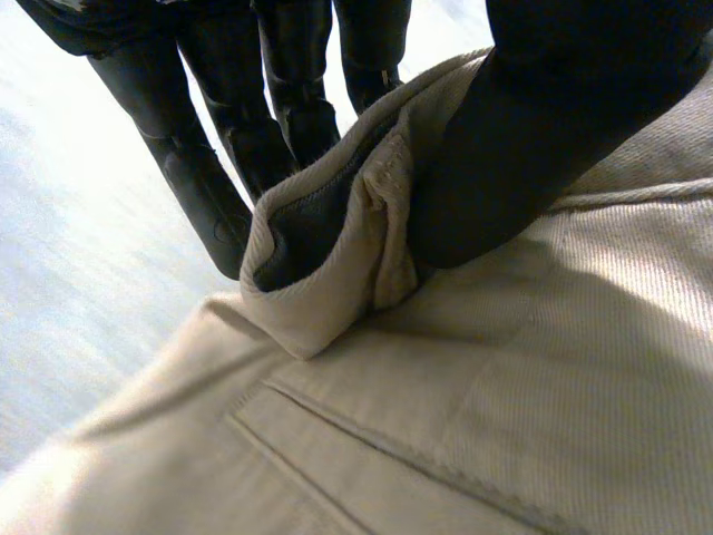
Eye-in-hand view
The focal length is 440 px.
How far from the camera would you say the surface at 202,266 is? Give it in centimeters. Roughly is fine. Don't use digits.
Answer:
fifty-seven centimetres
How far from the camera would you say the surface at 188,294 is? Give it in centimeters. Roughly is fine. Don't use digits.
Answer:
fifty-six centimetres
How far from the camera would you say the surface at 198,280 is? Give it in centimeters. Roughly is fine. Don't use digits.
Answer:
fifty-six centimetres
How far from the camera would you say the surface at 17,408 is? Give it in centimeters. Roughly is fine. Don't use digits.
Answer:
forty-five centimetres
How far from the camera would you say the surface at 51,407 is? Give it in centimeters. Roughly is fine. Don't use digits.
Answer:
forty-six centimetres
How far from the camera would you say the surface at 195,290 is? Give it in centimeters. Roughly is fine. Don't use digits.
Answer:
fifty-six centimetres
